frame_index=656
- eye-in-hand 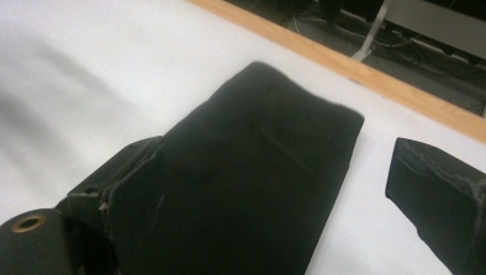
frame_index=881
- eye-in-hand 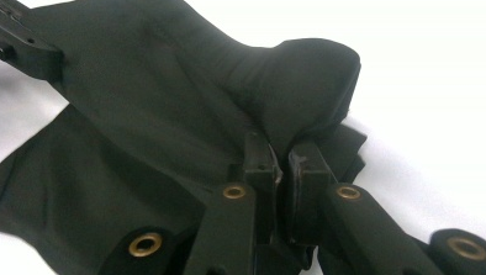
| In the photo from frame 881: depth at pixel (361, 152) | 15.7 cm |
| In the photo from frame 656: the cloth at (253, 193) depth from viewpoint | 24.4 cm |
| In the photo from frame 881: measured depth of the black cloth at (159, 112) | 15.1 cm |
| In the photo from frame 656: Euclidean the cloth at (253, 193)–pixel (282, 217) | 3.3 cm |
